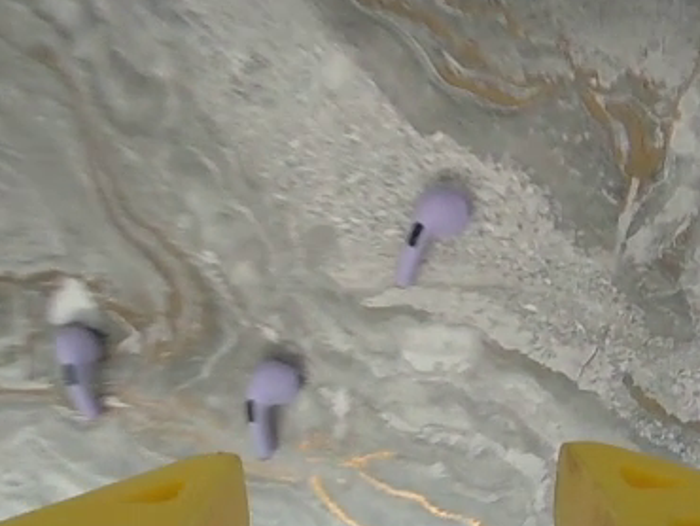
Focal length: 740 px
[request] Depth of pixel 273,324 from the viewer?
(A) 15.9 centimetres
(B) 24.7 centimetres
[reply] (B)
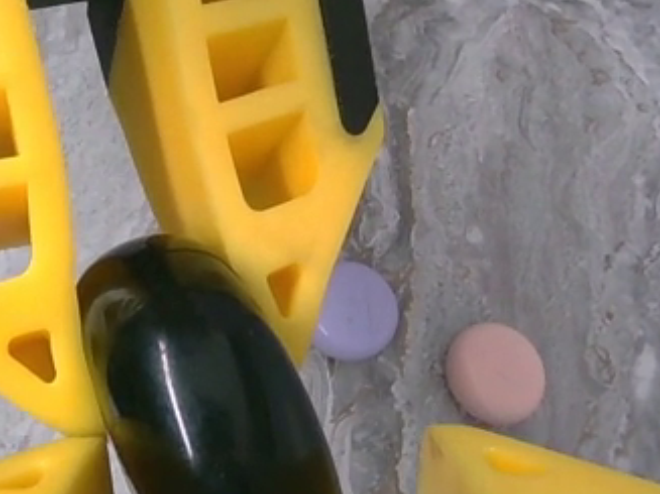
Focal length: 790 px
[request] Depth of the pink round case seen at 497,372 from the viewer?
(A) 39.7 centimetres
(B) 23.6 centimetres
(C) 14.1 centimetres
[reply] (A)
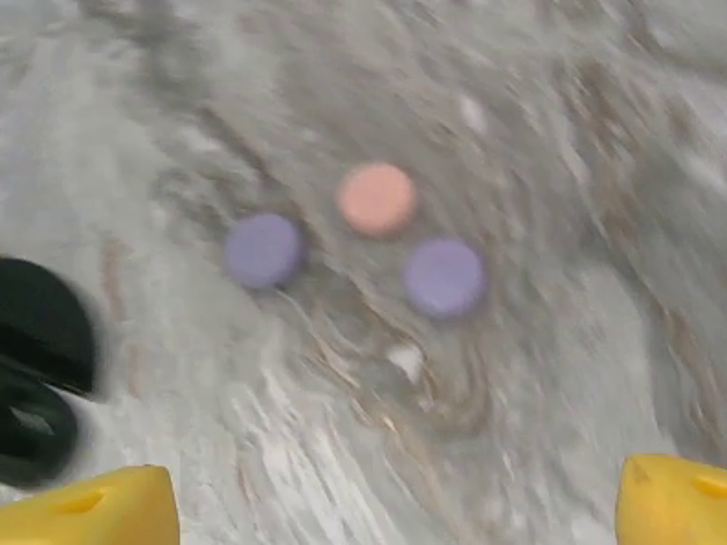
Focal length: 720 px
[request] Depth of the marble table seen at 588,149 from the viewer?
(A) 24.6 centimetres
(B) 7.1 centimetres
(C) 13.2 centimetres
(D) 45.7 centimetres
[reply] (D)
